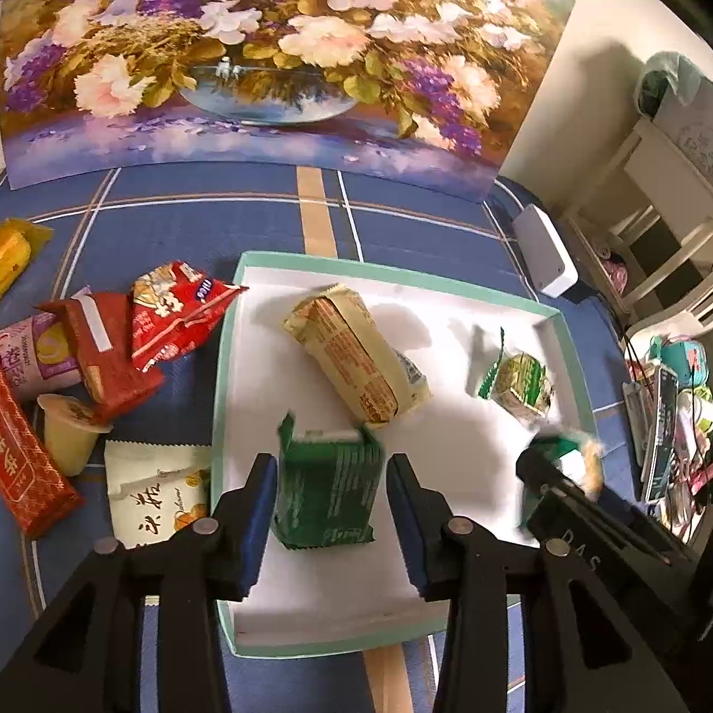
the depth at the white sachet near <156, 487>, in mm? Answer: 149 millimeters.
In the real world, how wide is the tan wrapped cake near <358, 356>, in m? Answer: 0.039 meters.
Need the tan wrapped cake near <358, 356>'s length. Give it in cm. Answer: 8.3 centimeters.
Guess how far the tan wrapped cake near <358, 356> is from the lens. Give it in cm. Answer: 17.7 centimeters.
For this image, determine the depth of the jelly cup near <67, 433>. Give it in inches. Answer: 5.3 inches.
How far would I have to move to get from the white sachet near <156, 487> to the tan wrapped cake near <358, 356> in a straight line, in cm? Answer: 12.7 centimeters.
